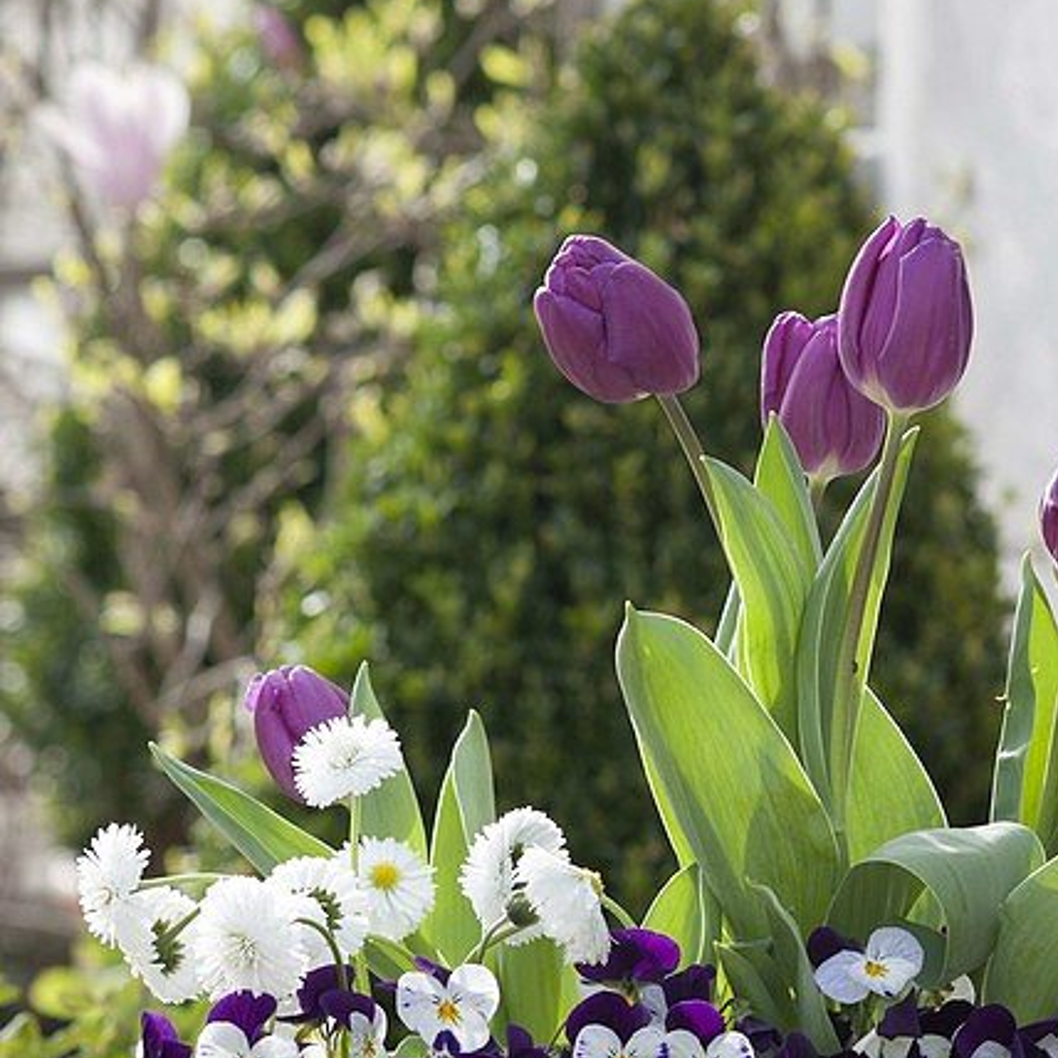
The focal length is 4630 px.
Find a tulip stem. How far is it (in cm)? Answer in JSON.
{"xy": [856, 621], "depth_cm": 152.9}
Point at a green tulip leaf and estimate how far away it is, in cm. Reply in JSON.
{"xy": [725, 777], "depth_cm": 148.9}
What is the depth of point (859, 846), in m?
1.53
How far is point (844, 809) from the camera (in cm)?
151.9
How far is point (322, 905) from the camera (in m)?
1.43
